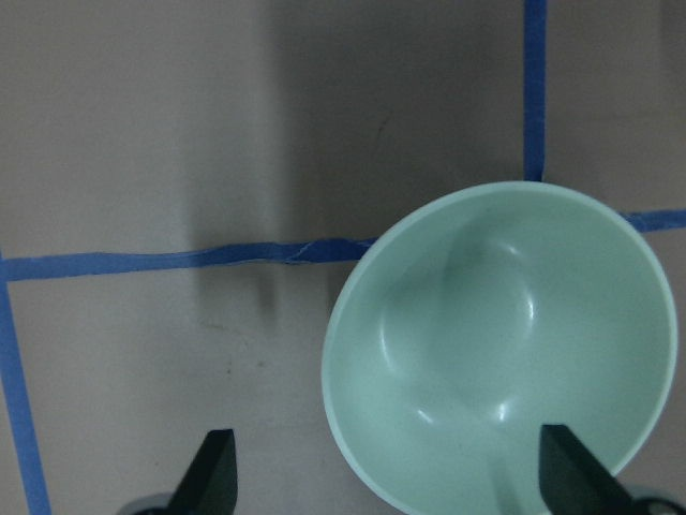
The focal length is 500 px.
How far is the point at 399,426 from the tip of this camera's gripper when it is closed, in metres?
0.057

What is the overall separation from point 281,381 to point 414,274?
0.080 meters

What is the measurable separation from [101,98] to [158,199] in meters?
0.045

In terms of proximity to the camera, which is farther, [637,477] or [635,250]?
[637,477]

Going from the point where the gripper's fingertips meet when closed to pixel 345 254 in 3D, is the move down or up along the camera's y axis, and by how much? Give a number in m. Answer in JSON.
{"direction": "up", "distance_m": 0.060}

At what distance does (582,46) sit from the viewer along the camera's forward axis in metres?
0.215

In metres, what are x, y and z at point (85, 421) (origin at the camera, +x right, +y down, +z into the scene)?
(-0.119, 0.074, 0.226)

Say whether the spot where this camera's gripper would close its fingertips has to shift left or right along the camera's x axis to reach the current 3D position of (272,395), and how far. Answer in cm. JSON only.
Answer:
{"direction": "left", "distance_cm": 4.7}

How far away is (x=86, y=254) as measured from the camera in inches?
8.35

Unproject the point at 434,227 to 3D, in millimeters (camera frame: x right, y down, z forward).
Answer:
(35, -12, 195)

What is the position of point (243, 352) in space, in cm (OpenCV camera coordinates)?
(-4.7, 4.2, 22.7)

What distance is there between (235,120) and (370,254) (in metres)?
0.088

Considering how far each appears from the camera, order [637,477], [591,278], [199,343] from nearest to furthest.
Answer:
[591,278] → [199,343] → [637,477]

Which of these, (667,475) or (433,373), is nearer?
(433,373)

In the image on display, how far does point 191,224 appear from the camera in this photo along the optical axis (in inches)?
8.42

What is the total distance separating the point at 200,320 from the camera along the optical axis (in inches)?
8.75

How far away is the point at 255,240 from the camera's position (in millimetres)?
218

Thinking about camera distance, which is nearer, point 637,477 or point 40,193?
point 40,193

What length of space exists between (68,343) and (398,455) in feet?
0.495

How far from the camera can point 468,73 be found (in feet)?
0.698

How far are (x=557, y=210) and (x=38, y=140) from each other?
207 millimetres

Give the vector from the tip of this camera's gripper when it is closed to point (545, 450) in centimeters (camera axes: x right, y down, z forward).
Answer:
(4.4, -0.3, -1.9)

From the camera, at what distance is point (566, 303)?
0.219 meters

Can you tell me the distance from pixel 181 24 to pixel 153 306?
4.65 inches

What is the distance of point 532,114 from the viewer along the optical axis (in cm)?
21.9

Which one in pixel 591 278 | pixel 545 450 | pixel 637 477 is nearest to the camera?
pixel 545 450

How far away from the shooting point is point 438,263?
8.52 inches
